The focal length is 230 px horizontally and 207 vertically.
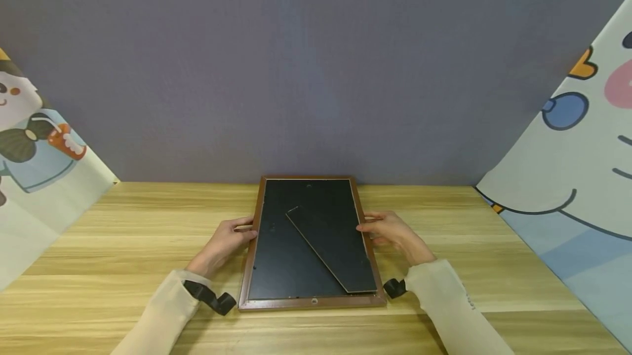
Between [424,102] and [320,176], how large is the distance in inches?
11.48

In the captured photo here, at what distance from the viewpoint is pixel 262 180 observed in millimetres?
579

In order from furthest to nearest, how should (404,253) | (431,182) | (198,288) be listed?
(431,182) → (404,253) → (198,288)

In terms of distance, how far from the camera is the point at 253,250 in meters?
0.43

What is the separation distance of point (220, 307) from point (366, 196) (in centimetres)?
41.4

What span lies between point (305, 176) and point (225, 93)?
276mm

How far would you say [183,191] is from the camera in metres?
0.60

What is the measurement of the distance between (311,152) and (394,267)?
32.0 cm

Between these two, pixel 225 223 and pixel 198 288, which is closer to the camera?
pixel 198 288

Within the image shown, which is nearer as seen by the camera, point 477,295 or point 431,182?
point 477,295

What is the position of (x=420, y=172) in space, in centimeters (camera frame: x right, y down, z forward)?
(28.3, -1.6, 61.0)

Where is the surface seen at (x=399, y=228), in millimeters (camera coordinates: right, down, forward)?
(149, 98, 399)

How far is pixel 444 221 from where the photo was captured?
0.56 m

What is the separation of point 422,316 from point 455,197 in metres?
0.38

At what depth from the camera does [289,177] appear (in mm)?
596

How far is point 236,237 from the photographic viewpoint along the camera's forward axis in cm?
40.0

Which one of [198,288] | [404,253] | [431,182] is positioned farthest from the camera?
[431,182]

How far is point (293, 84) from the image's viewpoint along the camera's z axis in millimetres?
416

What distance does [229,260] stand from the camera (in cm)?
44.7

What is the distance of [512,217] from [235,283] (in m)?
0.64

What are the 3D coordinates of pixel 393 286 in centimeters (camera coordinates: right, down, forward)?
(13.0, 19.6, 37.3)

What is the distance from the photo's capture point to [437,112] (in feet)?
1.54

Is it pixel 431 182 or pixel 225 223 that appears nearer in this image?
pixel 225 223
